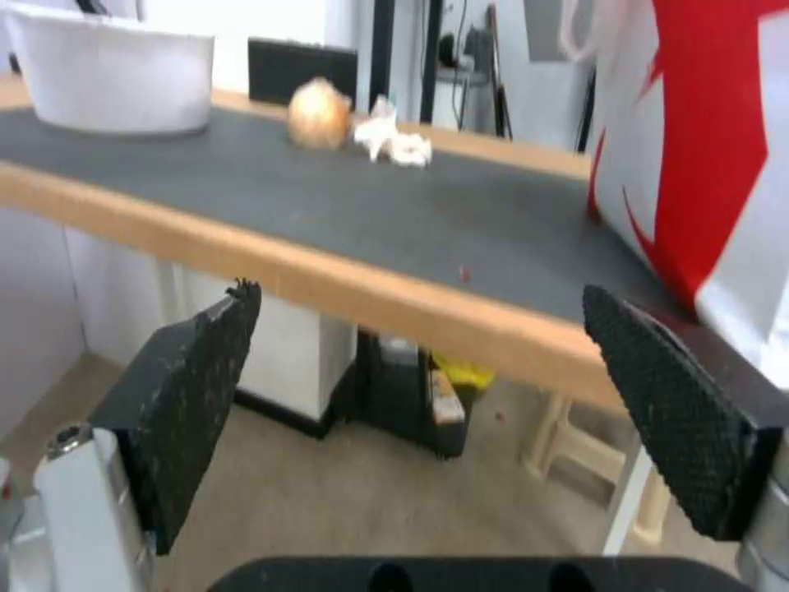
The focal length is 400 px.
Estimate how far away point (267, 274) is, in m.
0.295
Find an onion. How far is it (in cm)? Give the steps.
Location: (319, 109)
Edges: (288, 113), (349, 113)
Size in pixels = 349 - 288 = 61 px
Real size: about 8.5 cm
Distance from the camera = focal length * real size / size in pixels = 400 * 8.5 / 61 = 55.7 cm
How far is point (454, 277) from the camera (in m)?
0.282
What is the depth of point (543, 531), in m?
1.070
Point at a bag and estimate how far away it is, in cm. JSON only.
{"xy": [689, 182], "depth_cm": 23.5}
